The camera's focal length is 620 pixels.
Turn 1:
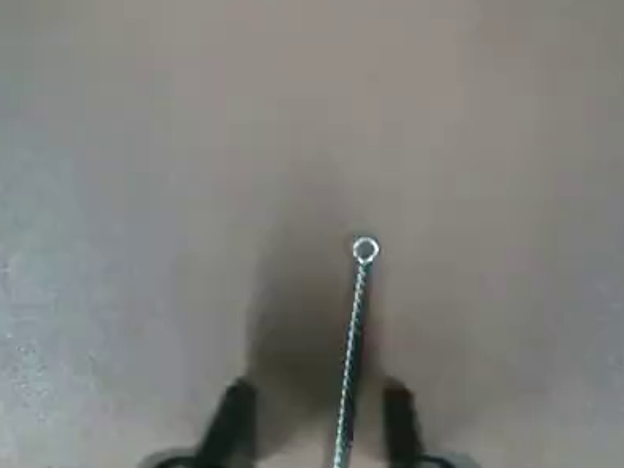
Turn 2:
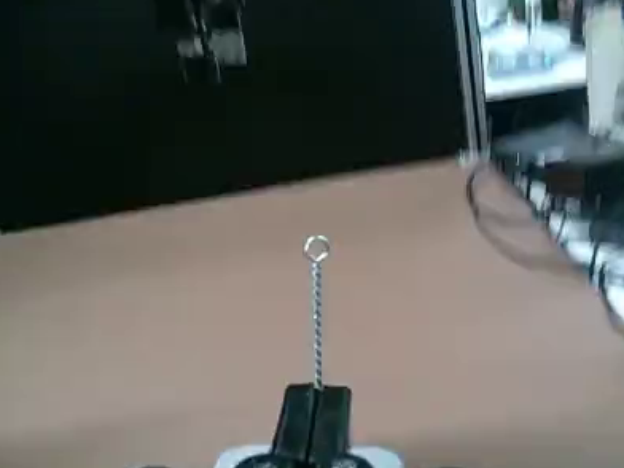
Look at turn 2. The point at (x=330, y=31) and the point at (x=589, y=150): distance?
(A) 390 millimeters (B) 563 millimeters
B

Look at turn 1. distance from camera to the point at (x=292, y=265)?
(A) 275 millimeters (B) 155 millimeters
B

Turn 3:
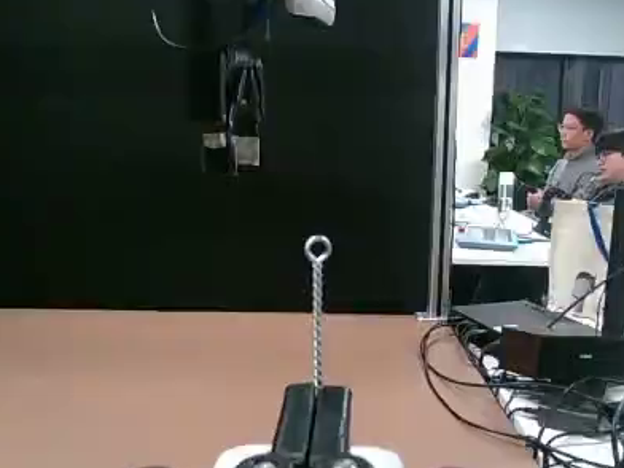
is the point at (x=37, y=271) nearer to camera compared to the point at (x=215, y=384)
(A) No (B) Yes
A

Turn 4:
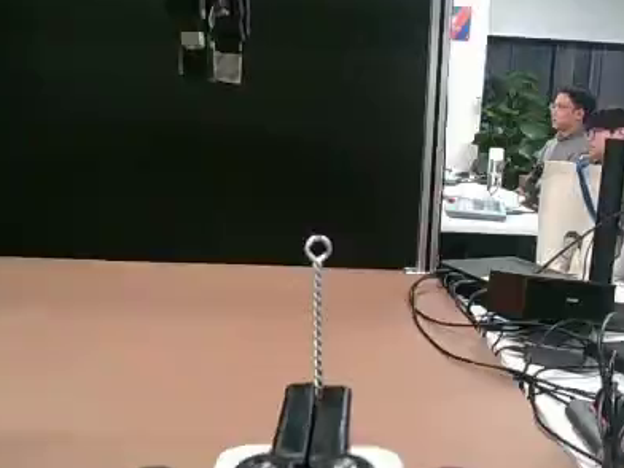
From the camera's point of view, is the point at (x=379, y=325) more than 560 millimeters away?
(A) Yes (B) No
A

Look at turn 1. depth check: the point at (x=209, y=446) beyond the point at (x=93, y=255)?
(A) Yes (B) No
B

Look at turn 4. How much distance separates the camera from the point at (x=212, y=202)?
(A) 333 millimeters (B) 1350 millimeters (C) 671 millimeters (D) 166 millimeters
B

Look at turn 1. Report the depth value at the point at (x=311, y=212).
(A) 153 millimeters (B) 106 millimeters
A

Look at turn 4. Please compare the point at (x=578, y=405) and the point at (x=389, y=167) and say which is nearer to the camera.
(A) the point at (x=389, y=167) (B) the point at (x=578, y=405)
B

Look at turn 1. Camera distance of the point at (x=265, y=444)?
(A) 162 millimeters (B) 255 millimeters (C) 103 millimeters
A

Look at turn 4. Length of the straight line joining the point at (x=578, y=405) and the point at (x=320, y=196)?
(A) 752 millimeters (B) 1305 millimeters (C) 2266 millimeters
A

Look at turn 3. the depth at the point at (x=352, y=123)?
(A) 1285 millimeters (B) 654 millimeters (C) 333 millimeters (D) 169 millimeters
A

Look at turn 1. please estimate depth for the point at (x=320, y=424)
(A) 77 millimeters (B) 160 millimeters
B

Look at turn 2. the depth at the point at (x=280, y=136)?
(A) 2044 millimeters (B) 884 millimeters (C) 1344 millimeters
C

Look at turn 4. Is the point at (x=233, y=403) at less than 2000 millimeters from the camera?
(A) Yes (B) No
A

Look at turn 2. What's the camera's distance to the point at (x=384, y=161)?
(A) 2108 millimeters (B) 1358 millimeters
B

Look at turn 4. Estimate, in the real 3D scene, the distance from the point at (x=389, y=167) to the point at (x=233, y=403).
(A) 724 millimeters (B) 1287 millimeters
A

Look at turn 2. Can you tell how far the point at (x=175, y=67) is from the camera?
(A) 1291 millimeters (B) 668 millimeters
A

